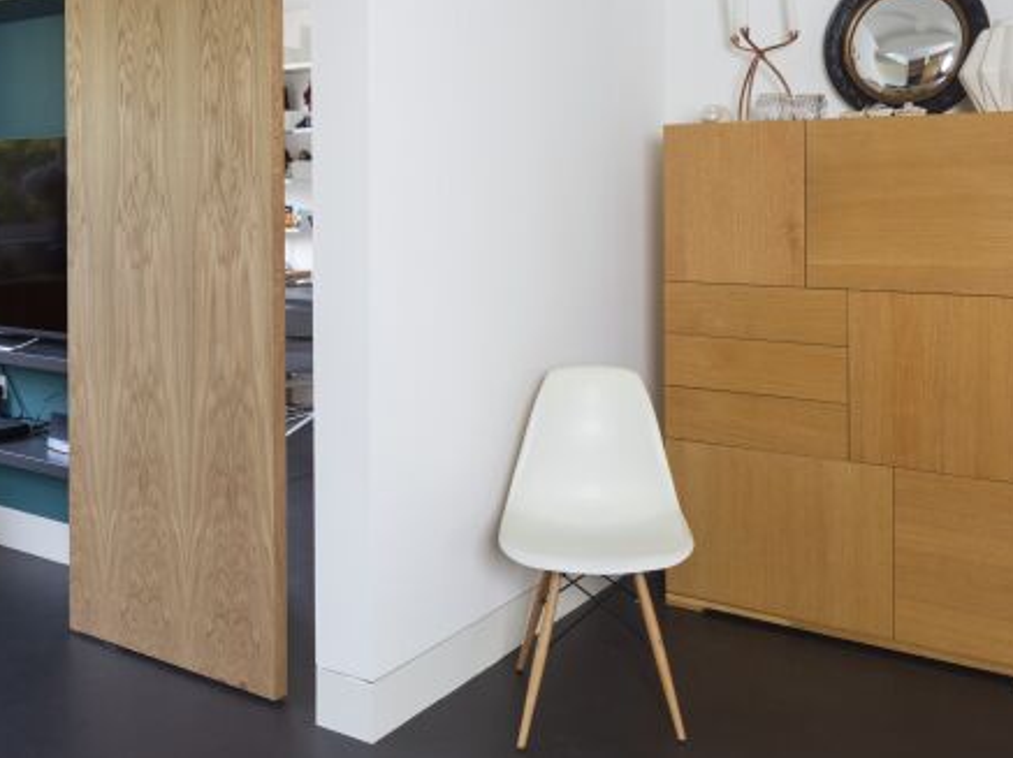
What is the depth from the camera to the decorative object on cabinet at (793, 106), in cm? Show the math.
Edges: (752, 106), (825, 107)
True span across the view ~ 22.8 cm
Span in the image = sqrt((825 - 752)**2 + (107 - 106)**2) = 73 px
Focal length ~ 1080 px
Distance = focal length * true span / span in the image = 1080 * 22.8 / 73 = 337.3 cm
